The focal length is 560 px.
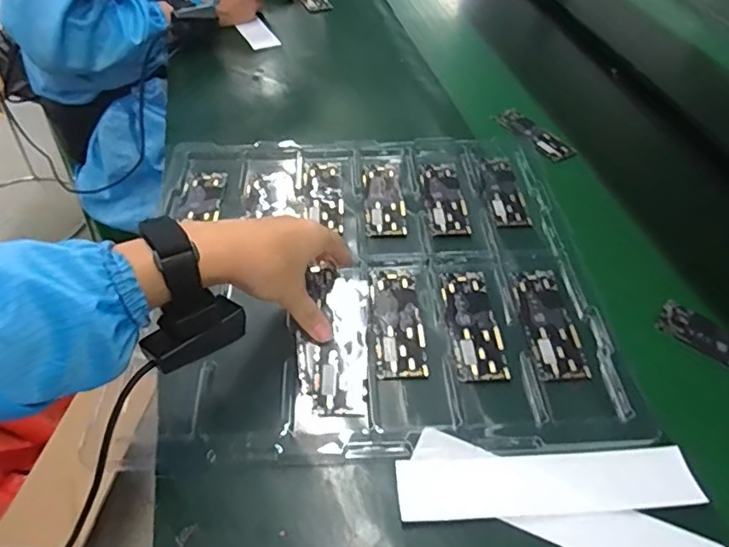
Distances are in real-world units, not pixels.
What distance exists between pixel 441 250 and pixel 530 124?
0.945 ft

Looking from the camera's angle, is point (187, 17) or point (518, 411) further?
point (187, 17)

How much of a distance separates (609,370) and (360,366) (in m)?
0.212

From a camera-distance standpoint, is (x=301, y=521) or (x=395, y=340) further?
(x=395, y=340)

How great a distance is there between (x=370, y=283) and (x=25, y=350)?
0.989ft

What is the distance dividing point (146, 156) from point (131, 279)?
0.613 meters

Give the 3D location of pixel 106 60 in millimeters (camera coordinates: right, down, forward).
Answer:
(-356, -295, 776)

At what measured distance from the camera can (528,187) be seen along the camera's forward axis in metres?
0.653

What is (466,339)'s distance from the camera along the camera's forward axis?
0.502 m

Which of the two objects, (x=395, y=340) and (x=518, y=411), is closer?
(x=518, y=411)

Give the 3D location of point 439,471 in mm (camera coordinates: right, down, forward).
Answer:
(55, 147, 418)

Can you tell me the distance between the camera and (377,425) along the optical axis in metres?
0.442

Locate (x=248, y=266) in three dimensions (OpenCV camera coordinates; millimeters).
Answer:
(-84, -5, 405)

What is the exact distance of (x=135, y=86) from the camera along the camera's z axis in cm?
89.9

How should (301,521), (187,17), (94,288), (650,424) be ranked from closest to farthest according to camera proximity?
(94,288) → (301,521) → (650,424) → (187,17)

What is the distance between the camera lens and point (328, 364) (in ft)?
1.545

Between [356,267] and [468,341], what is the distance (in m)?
0.132

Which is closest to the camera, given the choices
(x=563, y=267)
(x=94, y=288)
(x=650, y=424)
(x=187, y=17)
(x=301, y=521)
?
(x=94, y=288)

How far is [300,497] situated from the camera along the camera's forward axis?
16.11 inches

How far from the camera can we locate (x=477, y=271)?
56.0cm

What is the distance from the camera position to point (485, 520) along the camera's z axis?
39.3 centimetres

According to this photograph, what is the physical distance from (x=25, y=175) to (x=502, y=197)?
1.600m

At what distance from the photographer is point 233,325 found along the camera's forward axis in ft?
1.356
